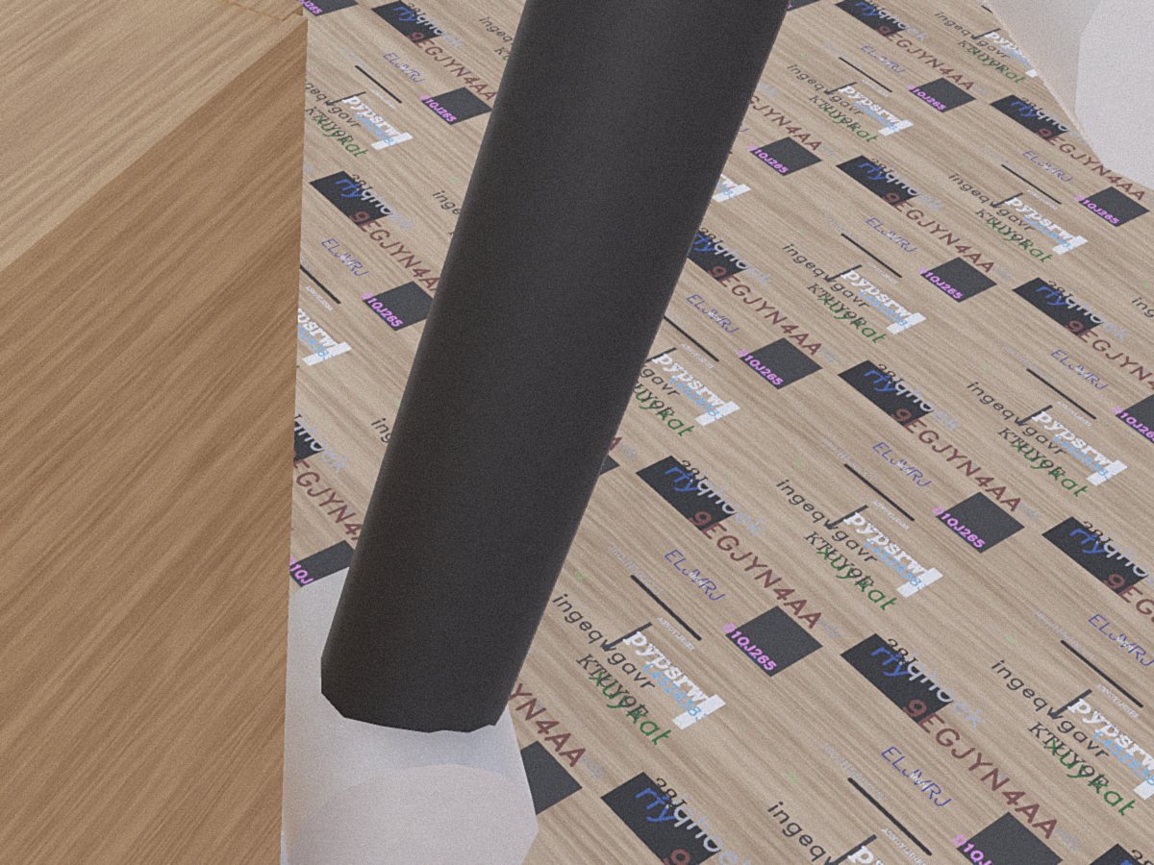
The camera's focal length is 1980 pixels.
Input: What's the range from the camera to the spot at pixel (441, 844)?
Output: 27.6 inches
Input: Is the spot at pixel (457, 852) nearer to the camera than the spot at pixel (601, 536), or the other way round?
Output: the spot at pixel (457, 852)
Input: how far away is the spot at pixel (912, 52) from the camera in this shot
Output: 57.3 inches
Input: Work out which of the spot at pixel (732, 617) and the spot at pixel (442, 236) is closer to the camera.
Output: the spot at pixel (732, 617)
